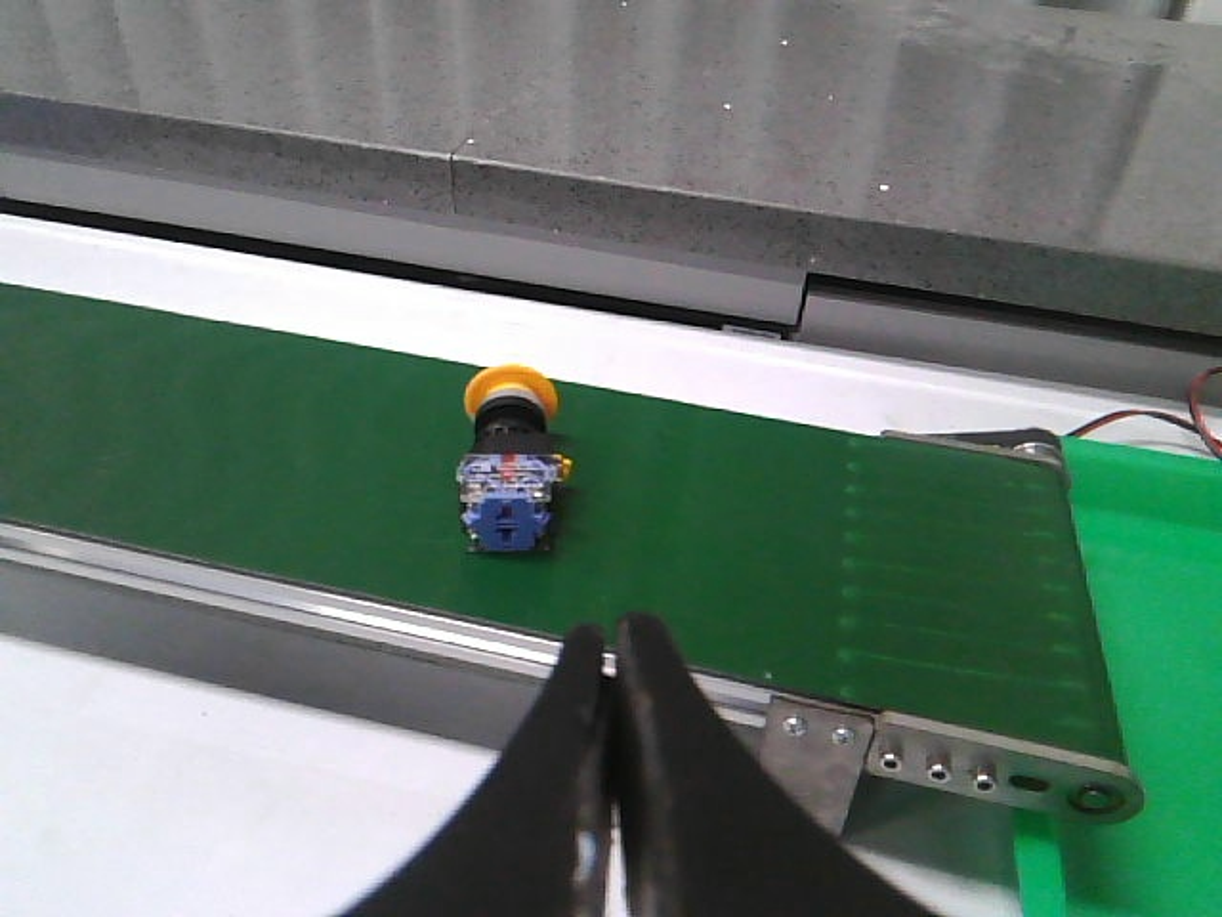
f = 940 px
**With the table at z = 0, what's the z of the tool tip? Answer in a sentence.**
The drop is 230 mm.

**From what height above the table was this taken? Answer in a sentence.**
The camera is at 327 mm.

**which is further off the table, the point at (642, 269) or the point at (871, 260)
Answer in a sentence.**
It's the point at (871, 260).

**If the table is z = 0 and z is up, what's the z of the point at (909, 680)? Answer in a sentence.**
It's 72 mm up.

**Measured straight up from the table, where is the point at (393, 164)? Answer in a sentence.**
Its height is 87 mm.

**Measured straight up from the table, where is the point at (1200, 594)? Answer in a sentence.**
It's 0 mm up.

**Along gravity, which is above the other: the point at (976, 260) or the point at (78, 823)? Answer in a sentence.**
The point at (976, 260) is higher.

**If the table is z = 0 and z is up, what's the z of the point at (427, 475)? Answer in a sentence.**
It's 72 mm up.

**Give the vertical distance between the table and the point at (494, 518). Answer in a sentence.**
It's 92 mm up.

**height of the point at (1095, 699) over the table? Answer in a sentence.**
Its height is 73 mm.

